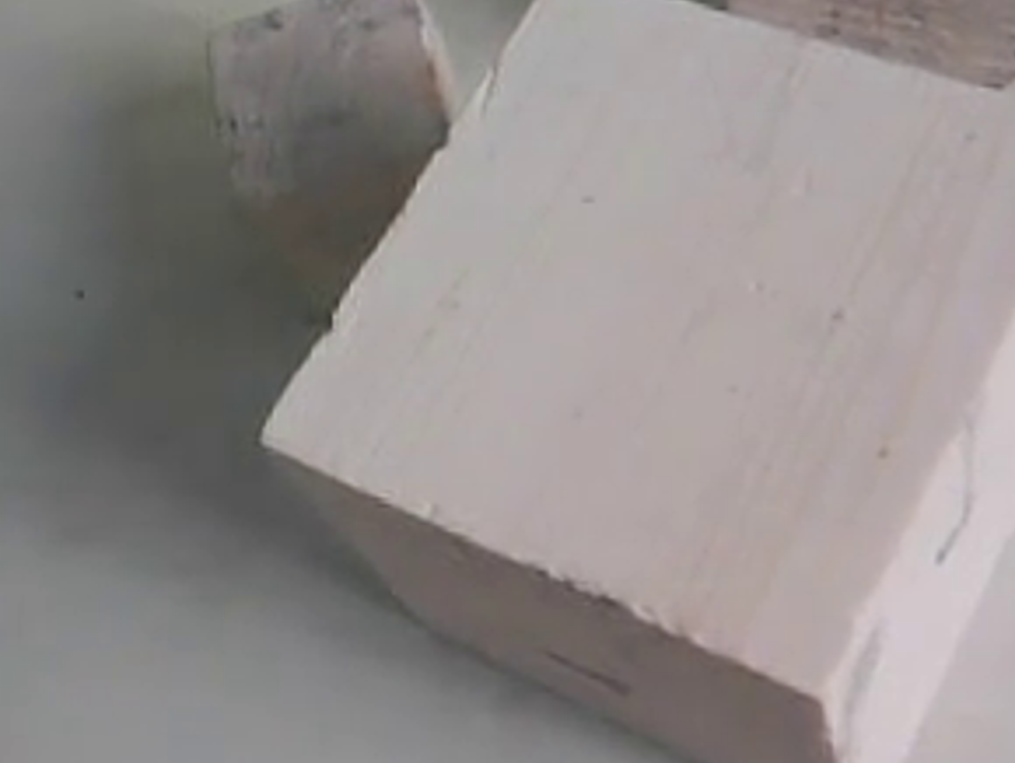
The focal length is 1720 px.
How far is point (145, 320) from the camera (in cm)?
33.7
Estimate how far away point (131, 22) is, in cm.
36.9
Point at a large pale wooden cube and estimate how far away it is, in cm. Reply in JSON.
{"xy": [687, 390], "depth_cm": 21.1}
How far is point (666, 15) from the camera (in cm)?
23.4
